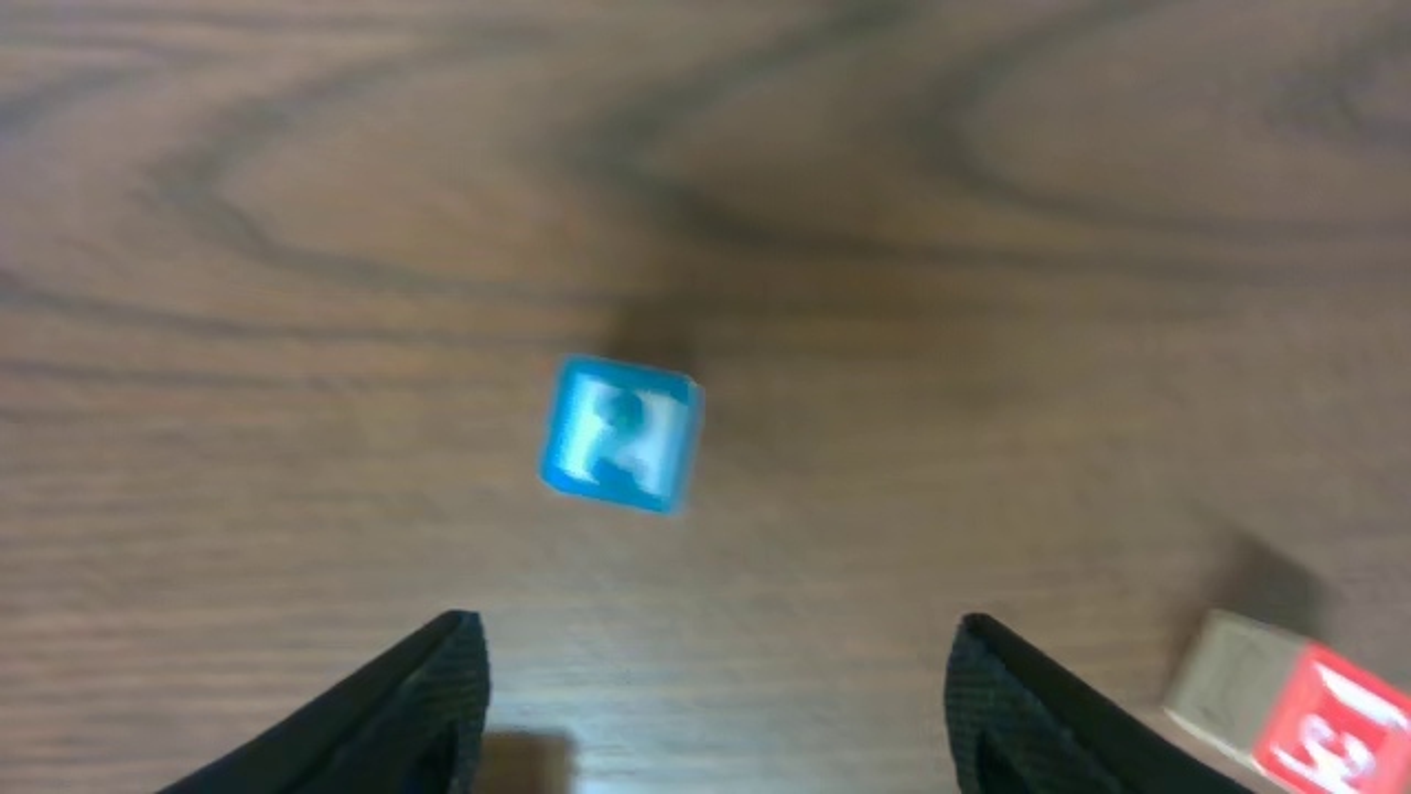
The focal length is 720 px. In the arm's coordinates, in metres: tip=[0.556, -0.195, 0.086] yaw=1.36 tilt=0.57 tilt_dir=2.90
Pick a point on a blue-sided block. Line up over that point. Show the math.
Blue-sided block: at (625, 420)
Going straight down, the gripper lands at: (697, 568)
Error right in the image: about -0.017 m
Error up in the image: about 0.035 m
Image right, in the arm's axes = (cos(yaw), sin(yaw)) = (cos(1.36), sin(1.36)) = (0.209, 0.978)
Image up, in the arm's axes = (-sin(yaw), cos(yaw)) = (-0.978, 0.209)
Move = error right * image right + error up * image up = -0.017 * (0.209, 0.978) + 0.035 * (-0.978, 0.209) = (-0.038, -0.009) m
Target = tip + move = (0.556, -0.195) + (-0.038, -0.009) = (0.518, -0.204) m
Length of the move = sqrt((-0.038)^2 + (-0.009)^2) = 0.039 m
Lined up before moving (within 0.02 m)? 0.039 >= 0.02, so no
